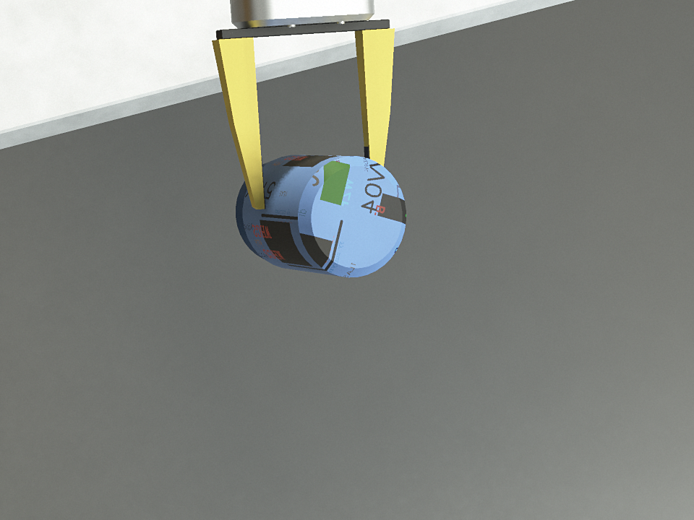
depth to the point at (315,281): 2.56 m
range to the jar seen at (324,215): 1.17 m
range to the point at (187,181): 2.62 m
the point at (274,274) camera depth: 2.56 m
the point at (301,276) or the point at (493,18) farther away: the point at (301,276)
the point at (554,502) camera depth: 2.44 m
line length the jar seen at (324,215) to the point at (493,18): 0.59 m
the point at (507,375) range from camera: 2.51 m
